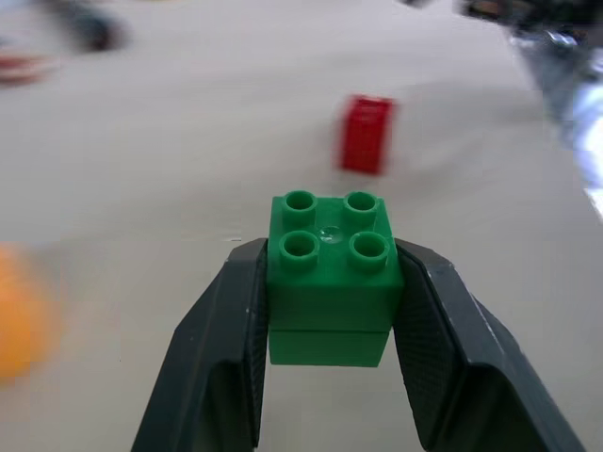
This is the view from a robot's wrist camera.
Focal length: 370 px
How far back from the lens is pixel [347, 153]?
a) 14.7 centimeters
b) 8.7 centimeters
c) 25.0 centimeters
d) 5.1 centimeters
c) 25.0 centimeters
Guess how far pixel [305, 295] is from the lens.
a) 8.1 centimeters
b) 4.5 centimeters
a) 8.1 centimeters
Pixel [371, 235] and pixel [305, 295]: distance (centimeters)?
2.0 centimeters.
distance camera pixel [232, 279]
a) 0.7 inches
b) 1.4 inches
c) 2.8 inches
c) 2.8 inches
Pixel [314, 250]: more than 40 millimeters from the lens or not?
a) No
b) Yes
b) Yes
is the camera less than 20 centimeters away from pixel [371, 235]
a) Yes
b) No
a) Yes
